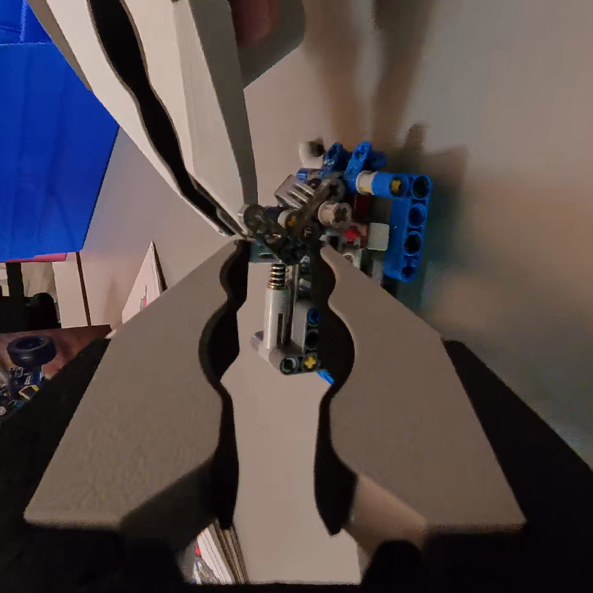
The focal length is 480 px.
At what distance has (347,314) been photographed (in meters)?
0.104

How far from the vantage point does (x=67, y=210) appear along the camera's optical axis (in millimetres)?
480

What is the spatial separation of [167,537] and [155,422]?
0.018m

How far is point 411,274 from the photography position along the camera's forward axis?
14.8cm

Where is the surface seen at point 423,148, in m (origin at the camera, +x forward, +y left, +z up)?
(0.155, -0.040, 0.048)

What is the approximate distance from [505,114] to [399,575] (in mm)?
121

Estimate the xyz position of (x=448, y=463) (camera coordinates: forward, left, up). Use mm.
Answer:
(73, -23, -25)

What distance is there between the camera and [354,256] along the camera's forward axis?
0.501ft

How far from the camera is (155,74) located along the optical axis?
0.416 feet

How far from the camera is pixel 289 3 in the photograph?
14.8cm

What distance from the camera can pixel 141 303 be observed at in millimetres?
380

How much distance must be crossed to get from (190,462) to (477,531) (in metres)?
0.041

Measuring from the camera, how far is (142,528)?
2.47 inches

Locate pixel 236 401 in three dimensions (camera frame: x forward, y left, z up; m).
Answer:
(0.266, 0.035, -0.059)

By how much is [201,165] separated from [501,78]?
0.086 m

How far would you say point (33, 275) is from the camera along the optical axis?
163.05 inches
